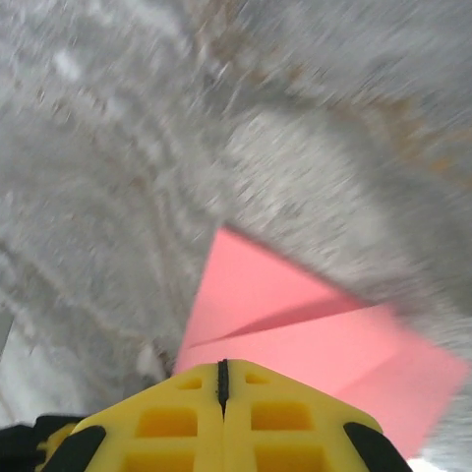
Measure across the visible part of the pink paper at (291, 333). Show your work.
Physical span ≈ 9.9 cm
Endpoints: (197, 298), (454, 395)
Apparent span = sqrt((454 - 197)^2 + (395 - 298)^2) = 275 px
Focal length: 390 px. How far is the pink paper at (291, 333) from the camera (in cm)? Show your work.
Depth = focal length * physical span / apparent span = 390 * 9.9 / 275 = 14.0 cm
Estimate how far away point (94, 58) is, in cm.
21.0
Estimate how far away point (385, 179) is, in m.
0.12
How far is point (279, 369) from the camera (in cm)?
14.6
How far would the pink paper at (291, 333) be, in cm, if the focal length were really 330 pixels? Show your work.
Depth = focal length * physical span / apparent span = 330 * 9.9 / 275 = 11.9 cm
